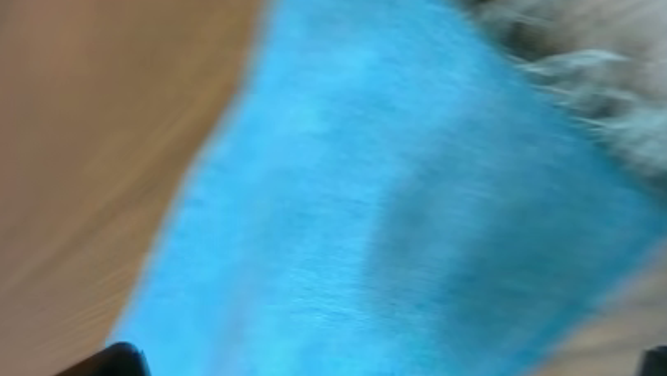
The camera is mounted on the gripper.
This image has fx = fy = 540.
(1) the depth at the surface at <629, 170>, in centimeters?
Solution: 13.1 cm.
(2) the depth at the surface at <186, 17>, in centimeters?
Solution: 24.9 cm.
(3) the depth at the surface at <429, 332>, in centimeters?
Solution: 18.8 cm.
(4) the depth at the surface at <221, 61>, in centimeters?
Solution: 24.0 cm.
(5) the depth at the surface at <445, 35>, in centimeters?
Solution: 15.9 cm.
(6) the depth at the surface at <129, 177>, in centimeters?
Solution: 32.7 cm.
